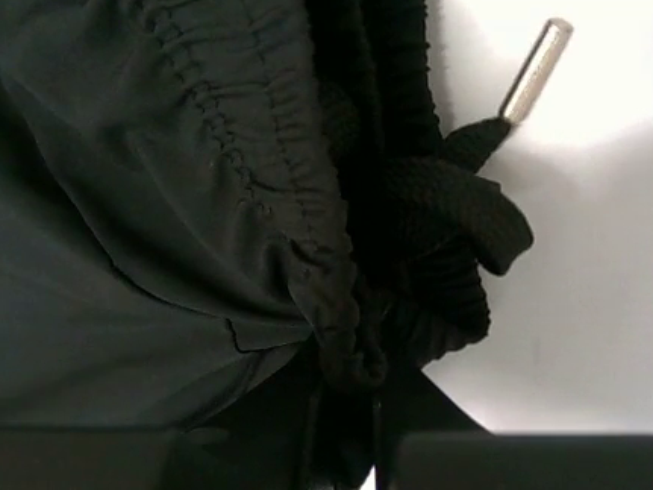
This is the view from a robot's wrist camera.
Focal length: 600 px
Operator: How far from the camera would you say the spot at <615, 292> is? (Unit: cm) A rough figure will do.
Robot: 13 centimetres
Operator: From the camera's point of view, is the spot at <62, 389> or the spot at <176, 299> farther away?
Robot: The spot at <62, 389>
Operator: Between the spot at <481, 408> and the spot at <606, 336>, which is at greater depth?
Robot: The spot at <481, 408>
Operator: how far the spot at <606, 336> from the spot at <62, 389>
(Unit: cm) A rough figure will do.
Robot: 16 centimetres
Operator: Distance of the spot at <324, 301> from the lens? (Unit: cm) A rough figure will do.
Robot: 12 centimetres
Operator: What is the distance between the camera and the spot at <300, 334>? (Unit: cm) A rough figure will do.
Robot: 15 centimetres
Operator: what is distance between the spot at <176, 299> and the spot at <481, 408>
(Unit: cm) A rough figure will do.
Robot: 9 centimetres
